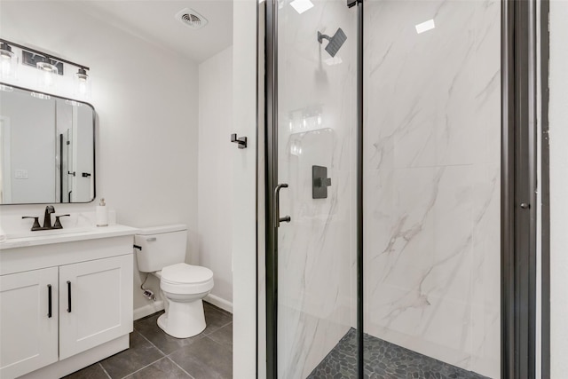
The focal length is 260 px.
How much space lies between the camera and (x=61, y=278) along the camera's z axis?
1495mm

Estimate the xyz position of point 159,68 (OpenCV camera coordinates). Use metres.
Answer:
(-1.14, -1.10, 2.37)

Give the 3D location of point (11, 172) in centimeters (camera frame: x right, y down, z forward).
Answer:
(-171, -11, 163)

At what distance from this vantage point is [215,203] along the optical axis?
8.29 feet

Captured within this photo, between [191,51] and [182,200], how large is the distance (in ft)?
4.66

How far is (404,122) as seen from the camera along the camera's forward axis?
1531 millimetres

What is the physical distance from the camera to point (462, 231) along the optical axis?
136cm

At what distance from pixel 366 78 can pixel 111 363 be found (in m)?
2.42

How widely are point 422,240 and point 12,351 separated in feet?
7.37

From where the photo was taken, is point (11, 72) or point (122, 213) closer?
point (11, 72)

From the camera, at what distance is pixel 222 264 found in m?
2.44

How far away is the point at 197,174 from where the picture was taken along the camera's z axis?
107 inches

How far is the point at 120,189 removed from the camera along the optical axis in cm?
212

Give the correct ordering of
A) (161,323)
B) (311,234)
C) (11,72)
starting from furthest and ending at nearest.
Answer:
(161,323)
(11,72)
(311,234)

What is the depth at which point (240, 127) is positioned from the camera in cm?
117

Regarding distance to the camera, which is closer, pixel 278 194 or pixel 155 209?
pixel 278 194

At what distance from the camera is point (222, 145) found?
245cm

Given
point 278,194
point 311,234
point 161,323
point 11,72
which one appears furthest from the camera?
point 161,323

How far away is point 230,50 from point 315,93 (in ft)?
4.94

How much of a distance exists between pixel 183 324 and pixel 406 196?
1.82 m

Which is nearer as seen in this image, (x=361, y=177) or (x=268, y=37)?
(x=268, y=37)

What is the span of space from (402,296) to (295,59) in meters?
1.43

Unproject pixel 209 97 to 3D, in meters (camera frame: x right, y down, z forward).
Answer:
(-0.75, -0.92, 2.59)
